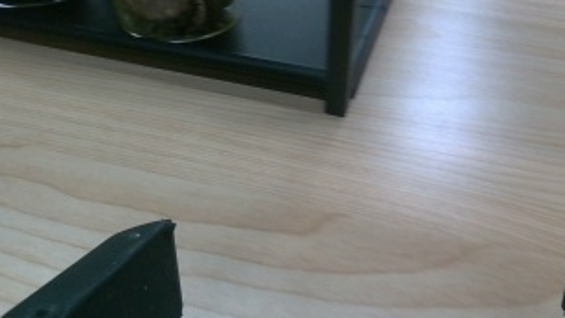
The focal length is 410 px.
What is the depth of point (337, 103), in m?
0.185
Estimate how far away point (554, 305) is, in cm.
13.1
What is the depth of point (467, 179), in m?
0.168
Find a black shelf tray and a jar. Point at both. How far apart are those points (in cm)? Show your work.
Black shelf tray: at (298, 43), depth: about 21.0 cm
Jar: at (166, 12), depth: about 19.7 cm
Offset across the image: about 6.5 cm
Depth offset = 21.0 - 19.7 = 1.3 cm
Straight-line distance = sqrt(offset across the image^2 + depth offset^2) = sqrt(6.5^2 + 1.3^2) = 6.6 cm
